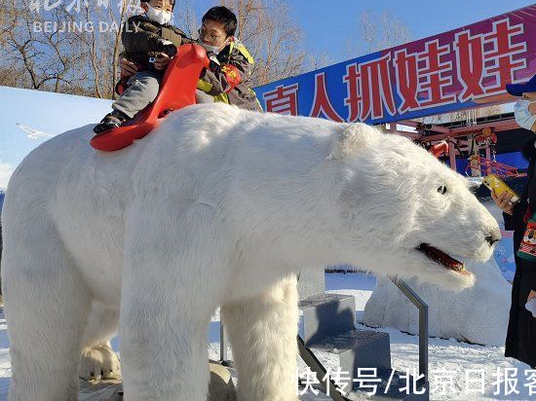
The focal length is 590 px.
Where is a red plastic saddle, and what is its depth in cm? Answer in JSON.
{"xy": [164, 100], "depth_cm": 275.6}
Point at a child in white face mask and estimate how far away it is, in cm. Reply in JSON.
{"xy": [145, 54], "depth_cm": 308.9}
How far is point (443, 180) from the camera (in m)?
2.359
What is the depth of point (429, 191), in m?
2.312
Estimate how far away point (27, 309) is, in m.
2.563
